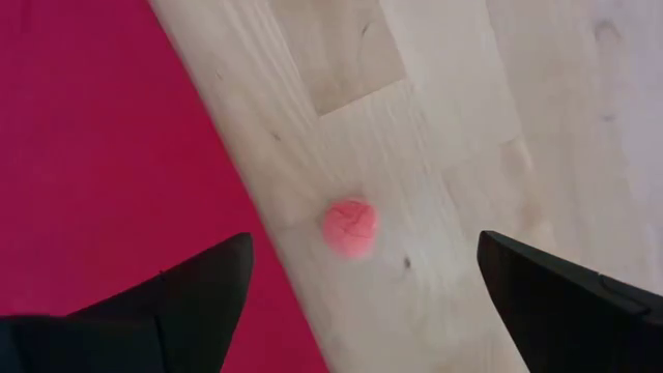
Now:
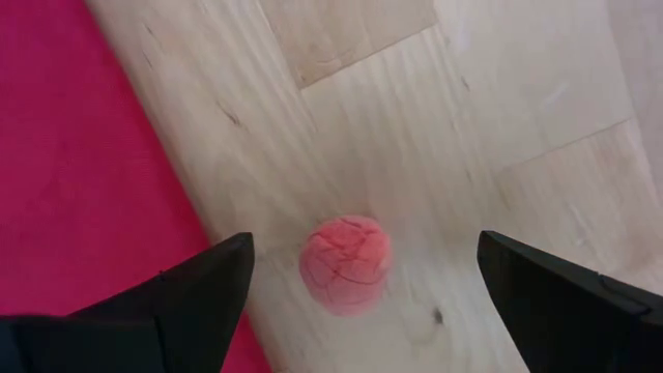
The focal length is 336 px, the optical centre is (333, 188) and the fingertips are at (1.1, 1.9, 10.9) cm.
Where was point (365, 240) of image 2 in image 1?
[363, 211]
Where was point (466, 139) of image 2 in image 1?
[425, 150]
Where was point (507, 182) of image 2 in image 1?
[449, 176]
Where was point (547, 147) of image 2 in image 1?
[471, 153]
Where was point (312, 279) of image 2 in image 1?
[330, 236]
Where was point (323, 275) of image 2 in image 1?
[337, 233]
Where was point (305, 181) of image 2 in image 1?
[320, 176]
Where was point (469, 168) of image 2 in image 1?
[426, 167]
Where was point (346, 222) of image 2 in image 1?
[350, 201]
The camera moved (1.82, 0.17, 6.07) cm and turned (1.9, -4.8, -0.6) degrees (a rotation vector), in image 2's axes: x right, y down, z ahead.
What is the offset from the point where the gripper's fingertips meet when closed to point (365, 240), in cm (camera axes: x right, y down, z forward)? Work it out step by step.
Same point in image 1: (363, 211)
Lens distortion: small
With the camera's turn undone = (363, 211) rotated by (-1.9, 4.8, 0.6) degrees = (391, 223)
Parallax in x = 391 − 365 = 26 px
Pixels from centre = 391 − 333 = 58 px
Depth = (focal length × move right − pixels from centre × move ahead) ÷ parallax = (336 × 1.82 − 58 × 6.07) ÷ 26 = (611.52 − 352.06) ÷ 26 = 259.46 ÷ 26 = 10.0 cm
Right of the camera = (x − centre x) × depth ÷ focal length = (365 − 333) × 10.0 ÷ 336 = 1.0 cm
Down from the camera = (y − centre y) × depth ÷ focal length = (240 − 188) × 10.0 ÷ 336 = 1.5 cm
Offset = (right, down, depth) − fingertips = (1.0, 1.5, 10.0) − (1.1, 1.9, 10.9) = (-0.1, -0.4, -0.9) cm
Between the fingers? yes
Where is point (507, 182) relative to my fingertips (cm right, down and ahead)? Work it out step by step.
Same point in image 1: (449, 176)
Lens distortion: small
With the camera's turn undone = (449, 176) rotated by (-1.9, 4.8, 0.6) degrees = (482, 188)
Parallax in x = 482 − 507 = -25 px
Pixels from centre = 482 − 333 = 149 px
Depth = (focal length × move right − pixels from centre × move ahead) ÷ parallax = (336 × 1.82 − 149 × 6.07) ÷ (-25) = (611.52 − 904.43) ÷ (-25) = -292.91 ÷ (-25) = 11.7 cm
Right of the camera = (x − centre x) × depth ÷ focal length = (507 − 333) × 11.7 ÷ 336 = 6.1 cm
Down from the camera = (y − centre y) × depth ÷ focal length = (182 − 188) × 11.7 ÷ 336 = -0.2 cm
Offset = (right, down, depth) − fingertips = (6.1, -0.2, 11.7) − (1.1, 1.9, 10.9) = (5.0, -2.1, 0.8) cm
Between the fingers? no
